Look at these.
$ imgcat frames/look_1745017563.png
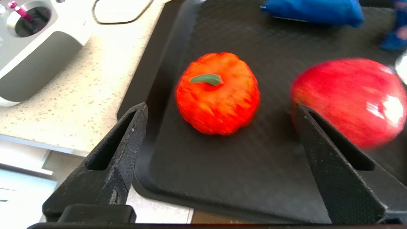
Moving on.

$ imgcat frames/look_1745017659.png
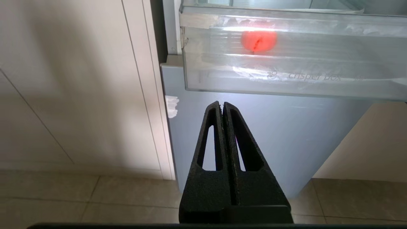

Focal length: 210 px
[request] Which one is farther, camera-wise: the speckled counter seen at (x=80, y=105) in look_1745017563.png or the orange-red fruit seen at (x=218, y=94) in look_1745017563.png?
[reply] speckled counter
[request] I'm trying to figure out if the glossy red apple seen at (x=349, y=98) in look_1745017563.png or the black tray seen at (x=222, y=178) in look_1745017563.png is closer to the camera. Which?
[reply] glossy red apple
